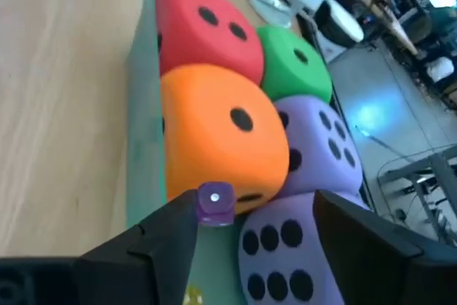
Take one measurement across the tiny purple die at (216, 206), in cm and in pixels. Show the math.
Physical span ≈ 1.7 cm
Edges: (216, 181), (216, 225)
Span in pixels = 225 - 181 = 44 px
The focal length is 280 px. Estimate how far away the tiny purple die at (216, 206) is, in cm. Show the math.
Distance from the camera = focal length · physical span / span in pixels = 280 · 1.7 / 44 = 10.8 cm
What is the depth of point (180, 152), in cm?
14.1
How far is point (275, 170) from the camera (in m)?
0.17
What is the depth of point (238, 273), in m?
0.20
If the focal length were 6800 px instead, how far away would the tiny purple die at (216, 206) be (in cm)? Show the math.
Distance from the camera = focal length · physical span / span in pixels = 6800 · 1.7 / 44 = 262.7 cm
